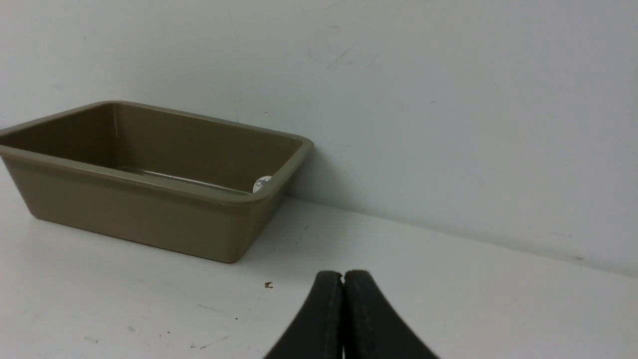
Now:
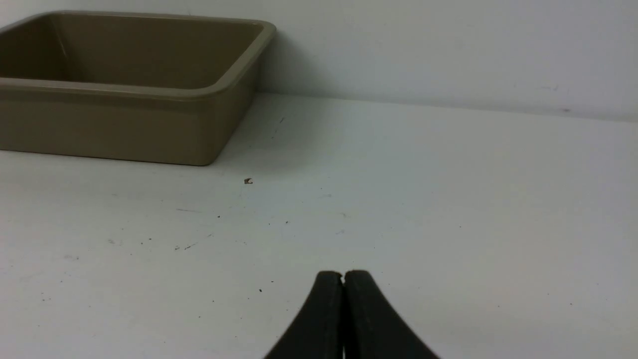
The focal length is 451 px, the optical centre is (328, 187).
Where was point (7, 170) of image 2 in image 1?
[43, 241]
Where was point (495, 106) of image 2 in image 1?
[510, 242]
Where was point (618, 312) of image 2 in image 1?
out of view
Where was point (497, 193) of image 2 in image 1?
[509, 334]
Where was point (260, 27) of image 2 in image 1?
[300, 142]
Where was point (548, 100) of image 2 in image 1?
[561, 245]
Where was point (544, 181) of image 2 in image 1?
[556, 327]
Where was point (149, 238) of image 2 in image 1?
[167, 331]
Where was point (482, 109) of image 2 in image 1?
[497, 243]
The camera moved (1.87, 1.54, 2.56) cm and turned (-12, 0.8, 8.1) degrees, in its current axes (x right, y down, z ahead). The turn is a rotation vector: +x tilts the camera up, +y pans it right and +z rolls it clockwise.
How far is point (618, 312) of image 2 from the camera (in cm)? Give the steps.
Match in image 1: out of view, so can't triangulate
Depth ≈ 30.8 cm
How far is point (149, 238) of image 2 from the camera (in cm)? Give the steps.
Match in image 1: (167, 331)
Lens distortion: small
Corrected for the turn = (167, 331) rotated by (12, -0.8, -8.1) degrees = (182, 253)
Disparity in x = 182 - 149 = 33 px
Pixels from centre = 182 - 328 = -146 px
Depth = (focal length · move right - pixels from centre · move ahead) / disparity = (451 · 1.87 - (-146) · 2.56) / 33 = (843.37 - (-373.76)) / 33 = 1217.13 / 33 = 36.9 cm
